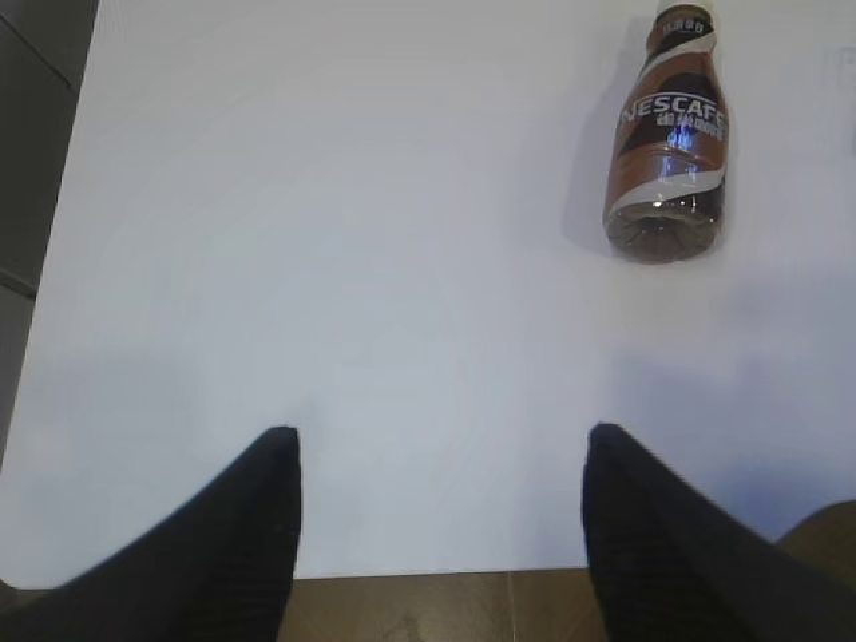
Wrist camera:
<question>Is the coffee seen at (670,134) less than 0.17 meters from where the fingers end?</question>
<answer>No.</answer>
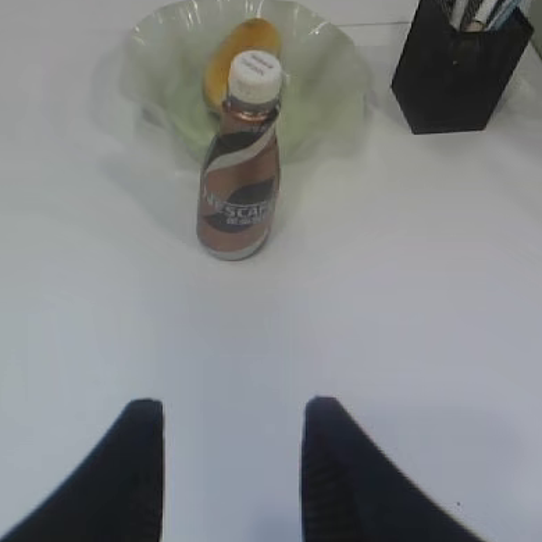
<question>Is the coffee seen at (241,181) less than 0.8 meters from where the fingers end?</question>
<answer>Yes.</answer>
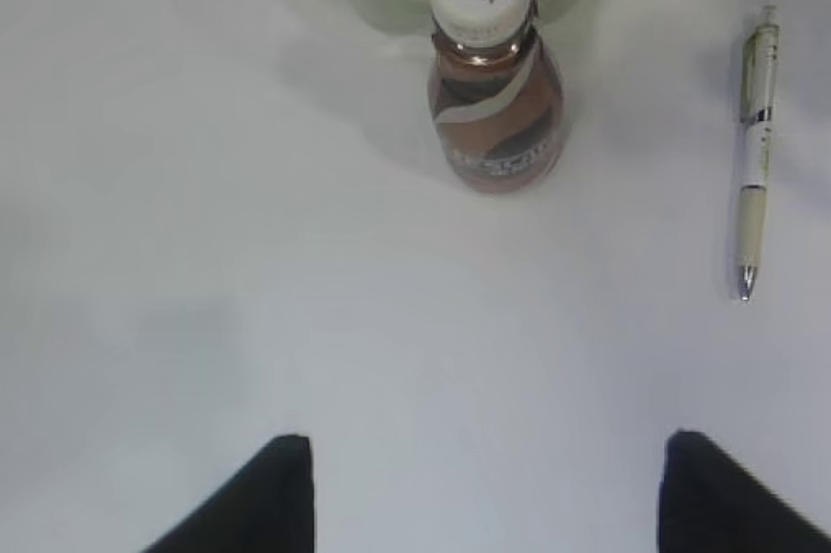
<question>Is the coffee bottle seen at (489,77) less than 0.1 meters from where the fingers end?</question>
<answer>No.</answer>
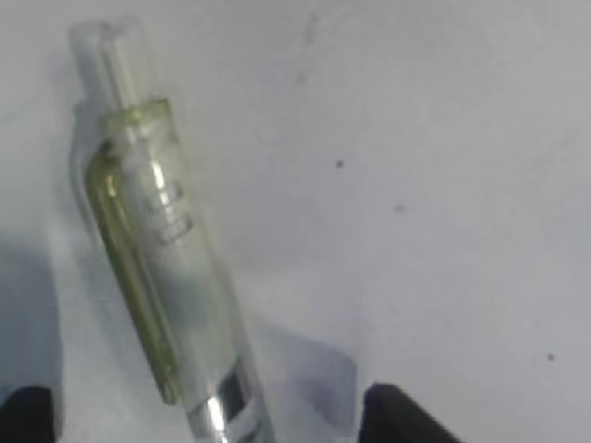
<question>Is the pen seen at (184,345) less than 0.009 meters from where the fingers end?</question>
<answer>No.</answer>
